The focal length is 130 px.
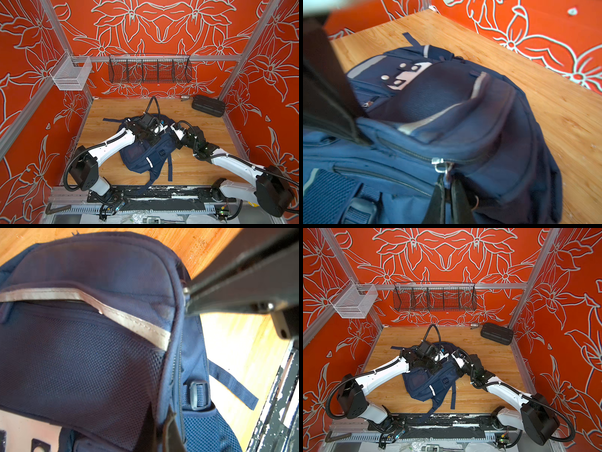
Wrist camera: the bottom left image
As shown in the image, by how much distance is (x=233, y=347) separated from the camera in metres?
0.252

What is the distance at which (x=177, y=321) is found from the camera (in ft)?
0.230

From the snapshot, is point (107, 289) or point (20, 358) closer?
point (107, 289)

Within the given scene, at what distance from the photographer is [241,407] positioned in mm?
239

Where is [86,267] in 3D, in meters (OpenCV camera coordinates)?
(-0.052, -0.057, 0.108)

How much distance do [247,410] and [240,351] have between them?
0.108 metres

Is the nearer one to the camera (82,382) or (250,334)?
(82,382)

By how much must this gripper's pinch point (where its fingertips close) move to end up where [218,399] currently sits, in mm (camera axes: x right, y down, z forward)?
(129, 61, 144)

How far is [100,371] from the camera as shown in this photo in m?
0.109

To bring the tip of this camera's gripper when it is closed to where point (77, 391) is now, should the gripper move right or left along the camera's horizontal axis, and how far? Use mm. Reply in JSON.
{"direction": "left", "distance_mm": 68}

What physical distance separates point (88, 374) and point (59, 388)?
34mm

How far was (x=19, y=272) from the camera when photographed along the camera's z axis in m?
0.153

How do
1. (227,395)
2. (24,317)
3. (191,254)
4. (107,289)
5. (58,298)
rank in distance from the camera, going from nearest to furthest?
(107,289), (58,298), (24,317), (227,395), (191,254)

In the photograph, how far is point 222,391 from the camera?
242 mm

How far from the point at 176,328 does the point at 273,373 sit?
313 mm

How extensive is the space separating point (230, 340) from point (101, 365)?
0.258 meters

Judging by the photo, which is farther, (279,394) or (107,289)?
(279,394)

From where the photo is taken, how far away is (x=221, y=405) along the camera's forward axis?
0.238 m

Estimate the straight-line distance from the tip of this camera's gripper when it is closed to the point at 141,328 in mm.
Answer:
59

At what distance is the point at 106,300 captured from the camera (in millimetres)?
86

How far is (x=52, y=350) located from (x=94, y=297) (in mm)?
73

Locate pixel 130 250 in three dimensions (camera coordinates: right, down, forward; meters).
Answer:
(-0.013, -0.059, 0.089)

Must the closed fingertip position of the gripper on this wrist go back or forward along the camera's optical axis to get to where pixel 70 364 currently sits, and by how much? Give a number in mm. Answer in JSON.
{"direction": "forward", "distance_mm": 22}

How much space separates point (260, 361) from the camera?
0.250 m

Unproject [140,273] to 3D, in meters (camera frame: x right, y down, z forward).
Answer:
(-0.005, -0.041, 0.083)

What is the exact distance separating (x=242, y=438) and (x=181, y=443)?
0.270 m

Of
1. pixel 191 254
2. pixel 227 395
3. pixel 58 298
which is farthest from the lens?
pixel 191 254
